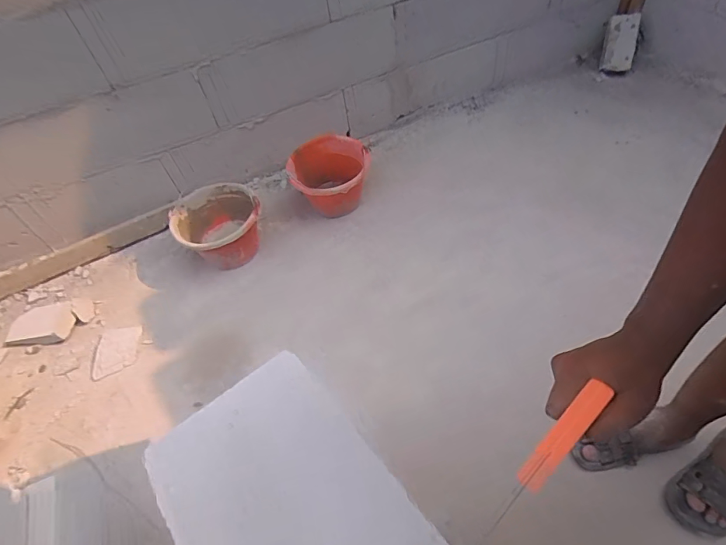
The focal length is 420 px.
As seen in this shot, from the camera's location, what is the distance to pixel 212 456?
45.1cm

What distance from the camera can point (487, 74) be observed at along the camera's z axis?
1.449m

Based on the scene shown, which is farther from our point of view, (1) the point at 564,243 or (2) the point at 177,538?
(1) the point at 564,243

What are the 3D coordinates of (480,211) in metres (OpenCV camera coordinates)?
(0.377, -0.195, 1.336)

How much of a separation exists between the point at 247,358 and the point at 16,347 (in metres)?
0.618

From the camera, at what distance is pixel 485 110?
1501 millimetres

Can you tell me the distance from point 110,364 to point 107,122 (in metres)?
0.702

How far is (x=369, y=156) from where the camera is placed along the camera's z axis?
1.228m

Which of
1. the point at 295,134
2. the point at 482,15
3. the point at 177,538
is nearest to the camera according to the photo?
the point at 177,538

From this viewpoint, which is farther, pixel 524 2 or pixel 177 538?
pixel 524 2

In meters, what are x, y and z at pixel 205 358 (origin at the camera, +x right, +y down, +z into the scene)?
(-0.395, 0.217, 1.082)

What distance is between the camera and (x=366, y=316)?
3.787ft

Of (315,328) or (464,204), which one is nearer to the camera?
(315,328)

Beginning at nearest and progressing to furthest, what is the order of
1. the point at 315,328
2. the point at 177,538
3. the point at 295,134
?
the point at 177,538 < the point at 315,328 < the point at 295,134

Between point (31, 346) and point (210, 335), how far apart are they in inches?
18.60

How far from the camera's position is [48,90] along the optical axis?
1111 millimetres

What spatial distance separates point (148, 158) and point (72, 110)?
21.0 centimetres

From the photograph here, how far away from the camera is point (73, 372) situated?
1086mm

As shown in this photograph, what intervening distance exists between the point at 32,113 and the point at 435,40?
1.114m

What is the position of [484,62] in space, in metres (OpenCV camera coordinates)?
(0.407, -0.704, 1.403)

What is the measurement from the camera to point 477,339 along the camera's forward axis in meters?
1.128

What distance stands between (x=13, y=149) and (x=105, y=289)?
43.2 centimetres

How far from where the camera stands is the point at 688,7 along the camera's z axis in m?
1.275
